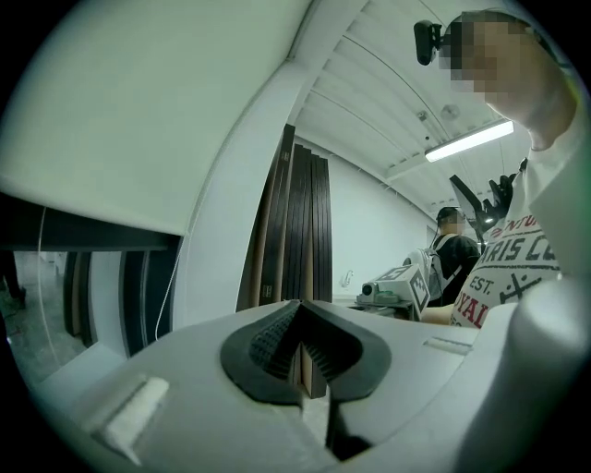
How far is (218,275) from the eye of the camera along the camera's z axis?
46.7 cm

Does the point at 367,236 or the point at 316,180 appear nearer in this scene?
the point at 316,180

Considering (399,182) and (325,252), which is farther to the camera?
(399,182)

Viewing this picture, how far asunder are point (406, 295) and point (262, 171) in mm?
610

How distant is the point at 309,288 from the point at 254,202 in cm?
54.2

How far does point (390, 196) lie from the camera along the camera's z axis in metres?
2.451

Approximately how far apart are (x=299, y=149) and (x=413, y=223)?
3261mm

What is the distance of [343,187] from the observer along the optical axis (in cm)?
205.7

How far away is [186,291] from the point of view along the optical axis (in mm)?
414

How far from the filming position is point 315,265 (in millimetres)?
774

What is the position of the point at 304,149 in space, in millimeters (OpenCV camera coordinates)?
(50, -563, 830)

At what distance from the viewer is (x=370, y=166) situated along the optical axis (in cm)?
213.7

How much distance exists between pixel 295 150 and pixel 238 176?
47.6 centimetres

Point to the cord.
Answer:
(164, 306)

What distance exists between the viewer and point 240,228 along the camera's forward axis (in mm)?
511

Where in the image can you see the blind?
(139, 112)

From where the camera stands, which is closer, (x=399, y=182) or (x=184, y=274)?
(x=184, y=274)

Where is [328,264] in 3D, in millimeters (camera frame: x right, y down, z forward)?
(188, 178, 803)

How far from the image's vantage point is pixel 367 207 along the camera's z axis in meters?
2.179
